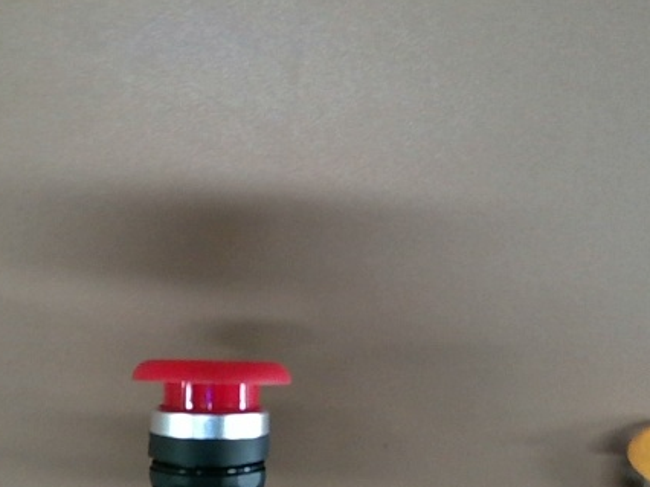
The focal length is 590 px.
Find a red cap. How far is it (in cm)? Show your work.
Pixel: (202, 387)
Edge pixels: (212, 361), (212, 412)
Apparent size = 412 − 361 = 51 px
Actual size ≈ 1.2 cm
Distance from the camera = focal length × actual size ÷ apparent size = 590 × 1.2 ÷ 51 = 13.9 cm
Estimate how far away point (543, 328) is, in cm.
22.1
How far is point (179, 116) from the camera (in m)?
0.20
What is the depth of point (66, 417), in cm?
23.1
